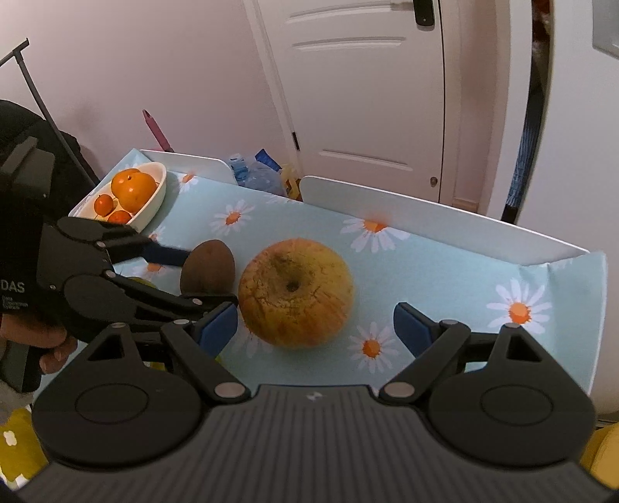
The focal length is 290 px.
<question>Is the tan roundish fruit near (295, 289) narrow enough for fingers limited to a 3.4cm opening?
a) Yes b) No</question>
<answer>b)</answer>
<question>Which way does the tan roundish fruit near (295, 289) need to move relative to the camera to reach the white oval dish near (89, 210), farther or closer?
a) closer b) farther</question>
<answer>b)</answer>
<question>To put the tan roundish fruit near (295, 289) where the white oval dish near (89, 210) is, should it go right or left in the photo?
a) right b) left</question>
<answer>b)</answer>
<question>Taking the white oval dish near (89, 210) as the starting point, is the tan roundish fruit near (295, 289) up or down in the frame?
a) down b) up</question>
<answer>a)</answer>
